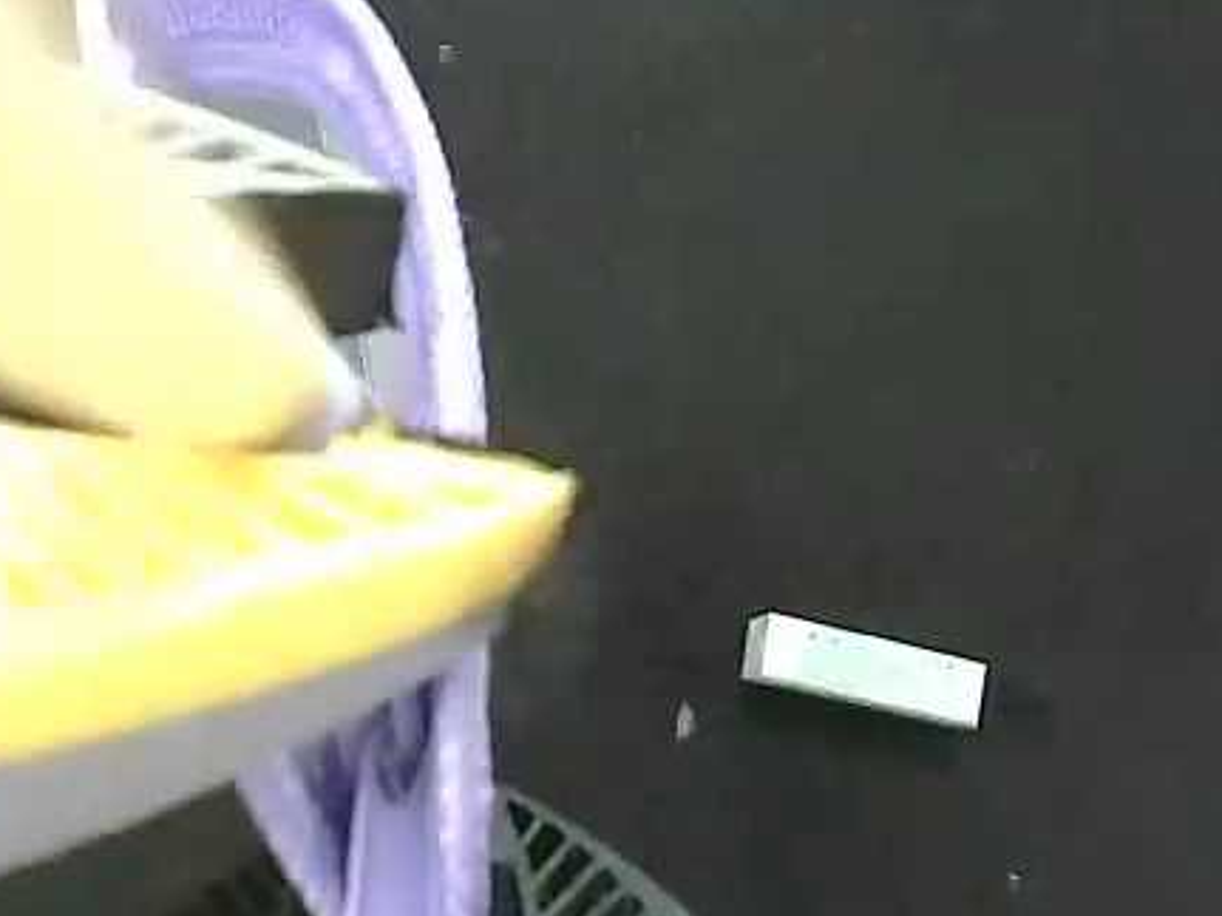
To centre the white eraser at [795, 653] in view, should the wrist camera pan right or left? Right
Suppose a fan blew on the white eraser from the side that faces away from the centre of the picture. Which way would it get pushed, left or right? Left
